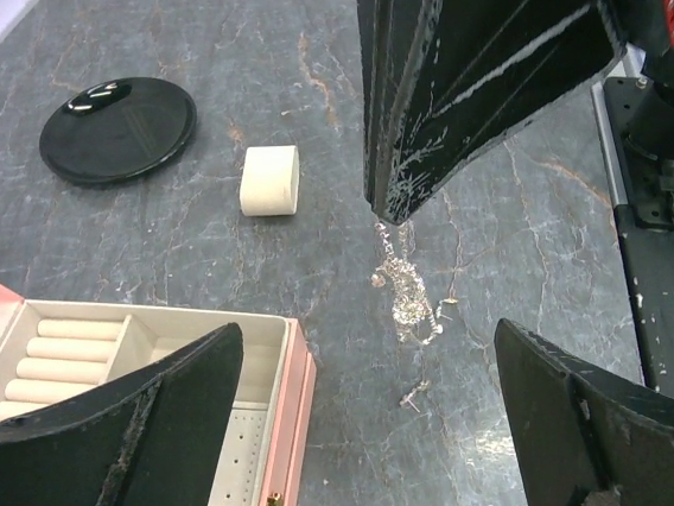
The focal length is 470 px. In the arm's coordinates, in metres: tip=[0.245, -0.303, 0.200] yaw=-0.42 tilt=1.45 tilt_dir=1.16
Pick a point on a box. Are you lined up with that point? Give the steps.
Box: at (254, 493)
Where the gripper would land if lowered vertically: (392, 459)
Gap right in the image ≈ -0.064 m
Gap up in the image ≈ -0.032 m
Image right, in the arm's axes = (cos(yaw), sin(yaw)) = (cos(-0.42), sin(-0.42)) = (0.913, -0.408)
Image up, in the arm's axes = (-sin(yaw), cos(yaw)) = (0.408, 0.913)
Move = gap right · image right + gap up · image up = -0.064 · (0.913, -0.408) + (-0.032) · (0.408, 0.913) = (-0.071, -0.003) m
New position = tip + move = (0.245, -0.303) + (-0.071, -0.003) = (0.174, -0.306) m
Distance to move = √((-0.071)² + (-0.003)²) = 0.071 m
Lined up (within 0.02 m)? 0.071 ≥ 0.02, so no
